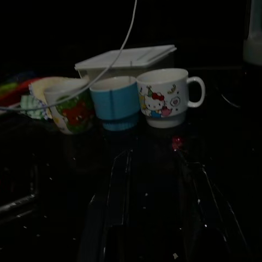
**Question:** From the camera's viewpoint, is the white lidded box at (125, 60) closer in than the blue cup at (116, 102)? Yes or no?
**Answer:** No

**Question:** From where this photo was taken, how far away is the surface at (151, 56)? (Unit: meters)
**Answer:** 0.41

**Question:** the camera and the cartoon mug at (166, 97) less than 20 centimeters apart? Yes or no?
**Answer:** No

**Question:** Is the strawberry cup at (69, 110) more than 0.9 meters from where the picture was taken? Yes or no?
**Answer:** No

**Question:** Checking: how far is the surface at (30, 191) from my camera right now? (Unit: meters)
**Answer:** 0.29

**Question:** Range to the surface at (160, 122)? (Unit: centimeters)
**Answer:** 36

